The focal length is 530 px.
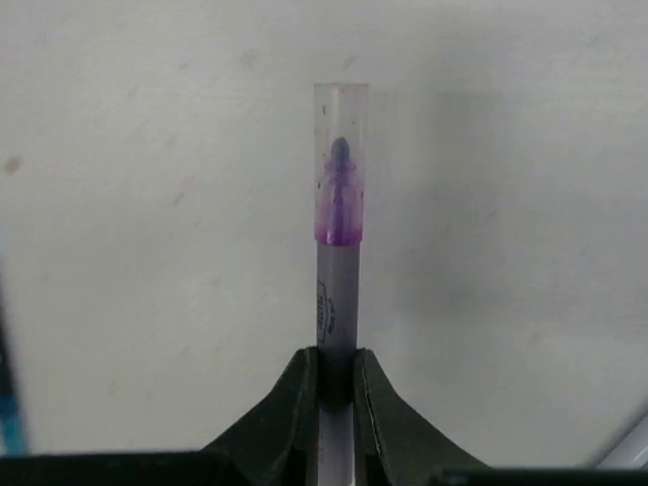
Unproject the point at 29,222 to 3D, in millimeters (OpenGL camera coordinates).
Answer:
(-113, 8, -206)

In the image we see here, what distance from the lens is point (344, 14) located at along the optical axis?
0.526ft

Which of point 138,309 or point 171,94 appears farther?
point 138,309

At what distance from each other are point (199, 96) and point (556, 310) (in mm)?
136

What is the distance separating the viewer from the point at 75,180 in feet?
0.645

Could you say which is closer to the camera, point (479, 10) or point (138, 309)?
point (479, 10)

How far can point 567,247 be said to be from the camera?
0.164 meters

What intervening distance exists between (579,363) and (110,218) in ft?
0.566

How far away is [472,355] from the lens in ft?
0.594

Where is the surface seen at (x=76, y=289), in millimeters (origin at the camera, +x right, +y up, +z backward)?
(-97, -18, -210)

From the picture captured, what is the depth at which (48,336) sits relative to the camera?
0.719 ft

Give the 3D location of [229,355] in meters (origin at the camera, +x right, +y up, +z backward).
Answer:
(-0.036, -0.043, -0.203)

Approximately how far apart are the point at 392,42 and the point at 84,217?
12.7 cm

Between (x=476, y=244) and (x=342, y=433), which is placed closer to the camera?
(x=342, y=433)

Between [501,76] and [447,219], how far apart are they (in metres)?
0.046

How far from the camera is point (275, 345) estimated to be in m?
0.197

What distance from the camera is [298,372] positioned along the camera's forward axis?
0.114 m

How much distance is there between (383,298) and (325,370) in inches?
2.17

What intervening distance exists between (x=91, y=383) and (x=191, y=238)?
8.2 centimetres

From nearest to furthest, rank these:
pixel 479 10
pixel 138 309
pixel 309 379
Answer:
pixel 309 379 → pixel 479 10 → pixel 138 309

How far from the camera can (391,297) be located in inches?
7.15

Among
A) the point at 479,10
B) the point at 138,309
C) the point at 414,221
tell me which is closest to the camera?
the point at 479,10

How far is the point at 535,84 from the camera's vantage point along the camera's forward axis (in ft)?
0.504
